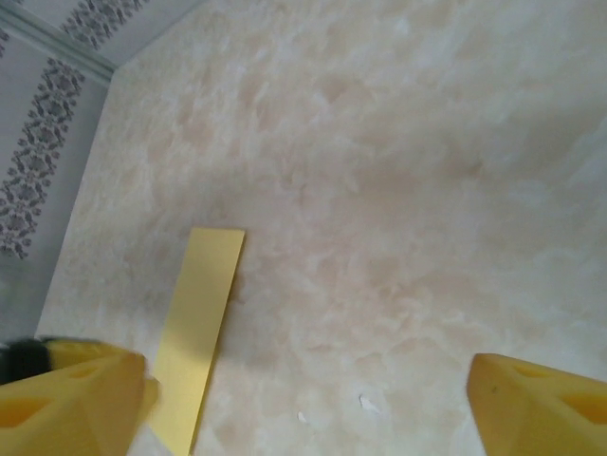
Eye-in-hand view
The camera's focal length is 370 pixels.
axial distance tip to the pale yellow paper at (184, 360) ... 19.4 cm
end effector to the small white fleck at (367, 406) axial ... 8.6 cm
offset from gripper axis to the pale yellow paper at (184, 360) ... left by 11.2 cm, down by 18.9 cm
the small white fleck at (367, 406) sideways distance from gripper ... right by 3.8 cm
